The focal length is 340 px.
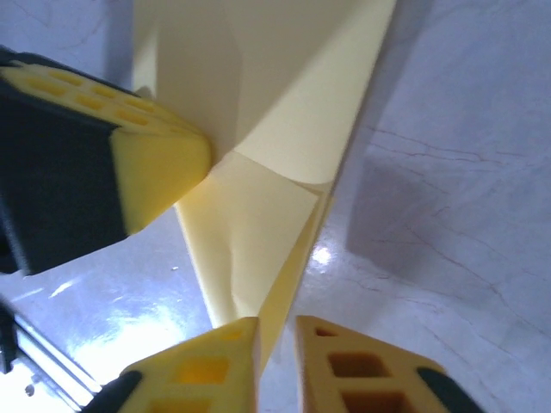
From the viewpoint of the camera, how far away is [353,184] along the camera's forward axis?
0.11m

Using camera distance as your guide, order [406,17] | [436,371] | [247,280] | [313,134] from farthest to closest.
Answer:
[247,280] → [313,134] → [406,17] → [436,371]

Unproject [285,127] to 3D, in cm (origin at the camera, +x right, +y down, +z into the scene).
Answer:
(0.5, -2.7, 11.2)

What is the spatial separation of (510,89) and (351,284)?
0.236 ft

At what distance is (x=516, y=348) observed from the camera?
0.313 ft

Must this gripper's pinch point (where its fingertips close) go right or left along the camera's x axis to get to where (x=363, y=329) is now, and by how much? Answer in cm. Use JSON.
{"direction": "right", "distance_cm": 3.1}

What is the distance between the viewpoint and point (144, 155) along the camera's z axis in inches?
3.88

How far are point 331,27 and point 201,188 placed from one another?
0.247 feet

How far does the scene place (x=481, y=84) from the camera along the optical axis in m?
0.08

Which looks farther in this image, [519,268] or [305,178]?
[305,178]

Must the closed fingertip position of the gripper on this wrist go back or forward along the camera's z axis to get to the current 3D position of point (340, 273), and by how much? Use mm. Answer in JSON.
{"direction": "forward", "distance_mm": 24}

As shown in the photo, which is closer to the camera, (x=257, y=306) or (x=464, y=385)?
(x=464, y=385)

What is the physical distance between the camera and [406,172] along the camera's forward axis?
0.10 meters

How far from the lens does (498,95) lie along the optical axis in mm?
82

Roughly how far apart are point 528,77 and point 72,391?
332mm

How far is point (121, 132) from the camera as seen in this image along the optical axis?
91 millimetres

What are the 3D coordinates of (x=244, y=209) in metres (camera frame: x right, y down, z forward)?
(-0.010, 0.001, 0.129)

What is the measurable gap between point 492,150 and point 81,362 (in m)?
0.28

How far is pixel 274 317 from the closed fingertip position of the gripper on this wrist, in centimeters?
4.5

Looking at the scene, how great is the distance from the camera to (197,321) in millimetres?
162

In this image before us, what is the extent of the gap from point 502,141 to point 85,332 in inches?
9.86

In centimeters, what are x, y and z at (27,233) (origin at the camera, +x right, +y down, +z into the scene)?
(-6.9, 0.7, 9.4)

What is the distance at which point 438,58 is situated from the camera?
0.282 feet

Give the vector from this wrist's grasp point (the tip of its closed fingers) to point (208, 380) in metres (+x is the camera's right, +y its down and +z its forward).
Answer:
(-0.015, 0.003, -0.020)

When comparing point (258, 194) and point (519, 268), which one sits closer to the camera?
point (519, 268)

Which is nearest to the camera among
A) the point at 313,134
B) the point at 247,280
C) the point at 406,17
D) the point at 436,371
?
the point at 436,371

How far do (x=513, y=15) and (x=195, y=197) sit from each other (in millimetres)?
114
